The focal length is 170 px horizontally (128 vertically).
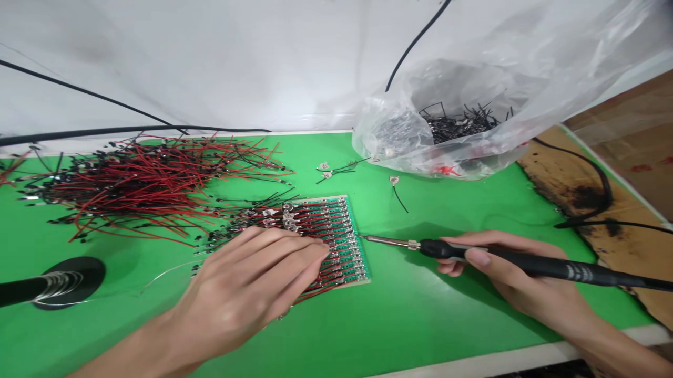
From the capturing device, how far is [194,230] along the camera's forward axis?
194 mm

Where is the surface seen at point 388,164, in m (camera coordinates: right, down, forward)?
(0.071, -0.044, 0.220)

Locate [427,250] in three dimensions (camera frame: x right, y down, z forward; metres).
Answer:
(0.089, 0.077, 0.161)

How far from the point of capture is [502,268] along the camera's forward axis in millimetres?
128

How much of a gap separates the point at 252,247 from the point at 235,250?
0.47 inches

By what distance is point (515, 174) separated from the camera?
0.847ft

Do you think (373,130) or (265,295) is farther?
(373,130)

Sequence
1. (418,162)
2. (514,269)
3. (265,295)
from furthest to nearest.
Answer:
(418,162) → (514,269) → (265,295)

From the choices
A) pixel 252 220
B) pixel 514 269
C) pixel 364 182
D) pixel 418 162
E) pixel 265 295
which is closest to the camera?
pixel 265 295

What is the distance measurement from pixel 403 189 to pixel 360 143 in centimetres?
10.3

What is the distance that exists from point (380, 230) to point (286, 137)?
0.732ft

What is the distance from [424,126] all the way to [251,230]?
0.245 metres

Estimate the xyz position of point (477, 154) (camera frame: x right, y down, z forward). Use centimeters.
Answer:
(15.7, -5.1, 18.4)

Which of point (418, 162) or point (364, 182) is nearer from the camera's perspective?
point (418, 162)

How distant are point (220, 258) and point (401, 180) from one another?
9.13 inches

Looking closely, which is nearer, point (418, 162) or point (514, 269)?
point (514, 269)

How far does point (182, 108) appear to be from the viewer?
0.235m

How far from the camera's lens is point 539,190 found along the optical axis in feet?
0.804

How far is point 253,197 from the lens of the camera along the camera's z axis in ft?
0.709

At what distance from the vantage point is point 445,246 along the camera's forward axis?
0.154 meters

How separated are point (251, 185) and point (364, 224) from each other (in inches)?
6.33

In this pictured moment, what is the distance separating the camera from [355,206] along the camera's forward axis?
0.220m

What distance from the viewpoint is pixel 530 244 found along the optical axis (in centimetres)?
15.0
